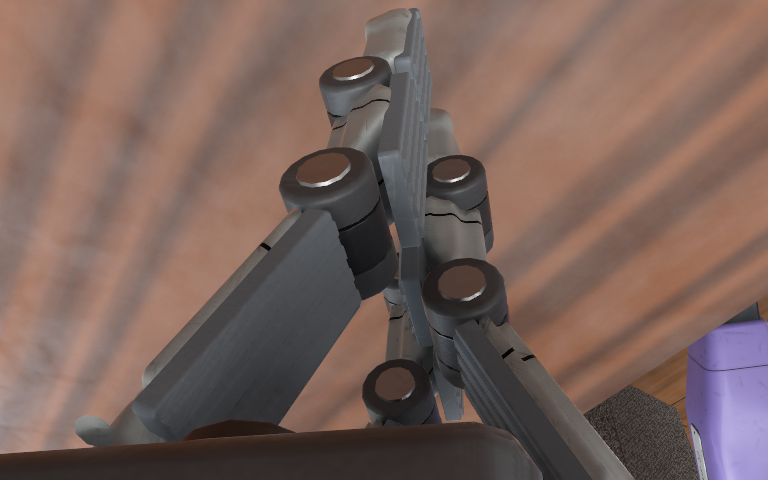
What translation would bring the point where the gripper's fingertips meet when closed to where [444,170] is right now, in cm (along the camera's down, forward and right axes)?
(0.2, -2.2, 0.3)

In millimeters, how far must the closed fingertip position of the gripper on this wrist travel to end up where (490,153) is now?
103

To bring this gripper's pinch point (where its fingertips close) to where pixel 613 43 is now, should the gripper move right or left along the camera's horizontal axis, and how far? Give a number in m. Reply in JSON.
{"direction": "right", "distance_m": 0.074}

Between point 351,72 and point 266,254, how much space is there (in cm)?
5.2

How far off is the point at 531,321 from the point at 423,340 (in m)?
0.206

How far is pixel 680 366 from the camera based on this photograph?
4.745 ft

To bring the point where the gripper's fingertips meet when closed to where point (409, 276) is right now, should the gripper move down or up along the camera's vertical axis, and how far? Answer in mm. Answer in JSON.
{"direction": "down", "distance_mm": 25}

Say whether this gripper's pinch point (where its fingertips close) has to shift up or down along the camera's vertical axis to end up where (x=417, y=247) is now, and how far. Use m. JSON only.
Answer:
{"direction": "down", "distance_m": 0.019}

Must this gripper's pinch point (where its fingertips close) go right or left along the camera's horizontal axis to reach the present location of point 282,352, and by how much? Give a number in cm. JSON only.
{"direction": "left", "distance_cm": 2.4}

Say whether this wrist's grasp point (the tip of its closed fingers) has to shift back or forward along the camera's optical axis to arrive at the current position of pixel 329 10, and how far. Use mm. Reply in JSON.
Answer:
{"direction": "forward", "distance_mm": 61}

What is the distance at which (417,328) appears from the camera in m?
0.117

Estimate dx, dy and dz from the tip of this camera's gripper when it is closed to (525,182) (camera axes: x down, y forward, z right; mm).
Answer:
(-7, 103, 51)

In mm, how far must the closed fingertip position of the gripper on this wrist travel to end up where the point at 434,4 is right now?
88

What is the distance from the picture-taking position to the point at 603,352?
324mm

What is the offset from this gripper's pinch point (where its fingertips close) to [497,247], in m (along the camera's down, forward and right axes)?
(0.021, 0.128, 0.044)

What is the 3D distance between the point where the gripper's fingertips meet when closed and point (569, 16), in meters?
0.101

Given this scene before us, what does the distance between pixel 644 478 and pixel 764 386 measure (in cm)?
50.3

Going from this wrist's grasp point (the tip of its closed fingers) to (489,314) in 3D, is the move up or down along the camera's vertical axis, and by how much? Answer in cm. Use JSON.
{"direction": "down", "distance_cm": 3.0}

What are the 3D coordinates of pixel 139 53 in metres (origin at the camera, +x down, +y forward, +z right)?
(-0.073, 0.229, -0.095)

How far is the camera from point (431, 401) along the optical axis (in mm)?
122
